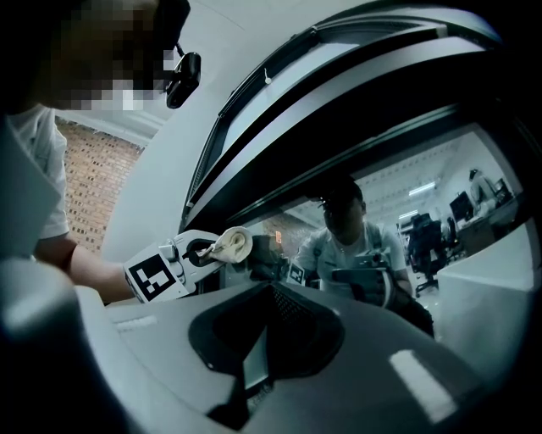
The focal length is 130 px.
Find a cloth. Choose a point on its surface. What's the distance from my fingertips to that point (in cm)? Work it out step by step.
Where the fingertips would meet: at (263, 277), depth ~ 10.7 cm
Cloth: at (230, 247), depth ~ 22.9 cm
Forward = object depth - fingertip depth = 22.9 - 10.7 = 12.2 cm
Right of the fingertips ~ -6.9 cm
Down from the fingertips ~ 0.4 cm
Straight-line distance = sqrt(forward**2 + right**2 + down**2) = sqrt(12.2**2 + (-6.9)**2 + 0.4**2) = 14.0 cm
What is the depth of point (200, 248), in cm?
24.5
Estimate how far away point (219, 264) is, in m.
0.239
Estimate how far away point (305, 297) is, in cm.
7.0
